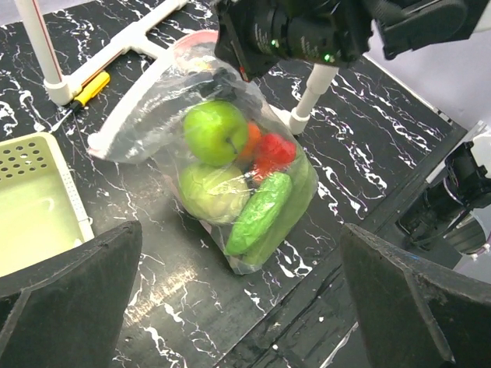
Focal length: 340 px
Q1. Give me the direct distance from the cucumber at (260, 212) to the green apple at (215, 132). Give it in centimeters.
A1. 11

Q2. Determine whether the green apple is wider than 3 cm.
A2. yes

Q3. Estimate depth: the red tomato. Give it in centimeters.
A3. 43

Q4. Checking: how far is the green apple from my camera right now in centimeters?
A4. 38

